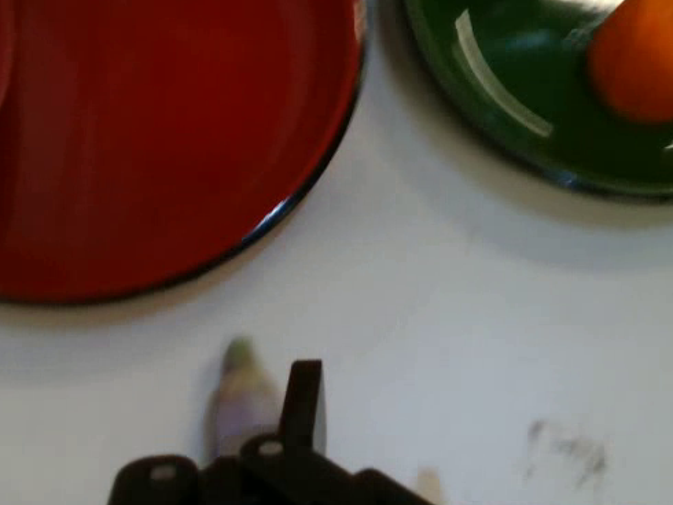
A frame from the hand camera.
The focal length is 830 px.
the green plate at (488, 61) distance to camera (millimeters):
405
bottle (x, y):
no bottle in this image
orange fruit pixel:
(666, 37)
